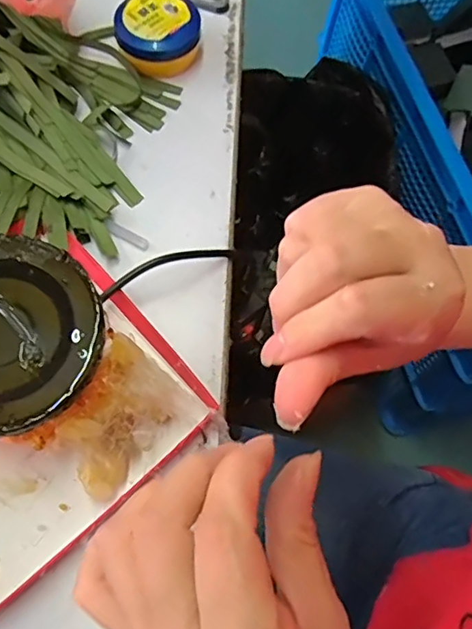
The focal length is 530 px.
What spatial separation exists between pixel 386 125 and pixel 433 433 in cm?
58.0

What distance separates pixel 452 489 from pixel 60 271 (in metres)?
0.41

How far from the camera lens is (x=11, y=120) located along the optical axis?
0.41 metres

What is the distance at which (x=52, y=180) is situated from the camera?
0.40m

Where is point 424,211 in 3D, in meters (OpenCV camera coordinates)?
(0.287, -0.154, 0.868)

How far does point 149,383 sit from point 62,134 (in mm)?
223

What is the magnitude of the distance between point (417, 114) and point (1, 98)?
624 mm

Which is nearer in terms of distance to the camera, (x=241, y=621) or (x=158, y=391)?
(x=241, y=621)

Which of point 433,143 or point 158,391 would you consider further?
point 433,143

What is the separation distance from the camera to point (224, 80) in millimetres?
488

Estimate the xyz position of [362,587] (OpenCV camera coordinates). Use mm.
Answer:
(101, 220, 423)

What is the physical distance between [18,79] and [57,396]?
10.96 inches

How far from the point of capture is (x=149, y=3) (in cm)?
47.3

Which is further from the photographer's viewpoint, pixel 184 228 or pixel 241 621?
pixel 184 228

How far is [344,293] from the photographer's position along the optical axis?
0.20m

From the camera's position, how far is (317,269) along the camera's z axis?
0.21m

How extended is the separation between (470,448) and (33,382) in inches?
38.81

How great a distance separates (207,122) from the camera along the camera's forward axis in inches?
18.45

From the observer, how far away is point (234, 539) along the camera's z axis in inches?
6.22

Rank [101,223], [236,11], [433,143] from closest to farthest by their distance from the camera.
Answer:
[101,223] → [236,11] → [433,143]

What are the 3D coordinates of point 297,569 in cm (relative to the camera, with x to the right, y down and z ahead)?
(2.2, 9.0, 18.4)

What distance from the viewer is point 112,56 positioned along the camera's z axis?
48.1 centimetres

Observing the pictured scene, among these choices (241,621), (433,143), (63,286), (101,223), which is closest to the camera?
(241,621)
